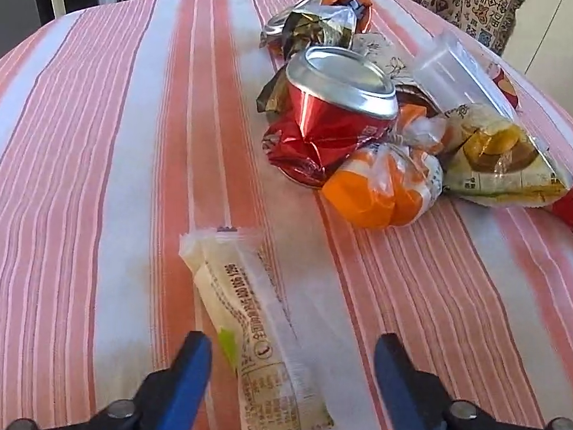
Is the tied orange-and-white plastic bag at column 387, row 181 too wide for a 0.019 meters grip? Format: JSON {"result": true}
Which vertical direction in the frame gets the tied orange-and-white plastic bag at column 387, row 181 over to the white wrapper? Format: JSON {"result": "down"}
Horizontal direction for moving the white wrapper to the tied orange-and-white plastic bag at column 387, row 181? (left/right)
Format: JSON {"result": "right"}
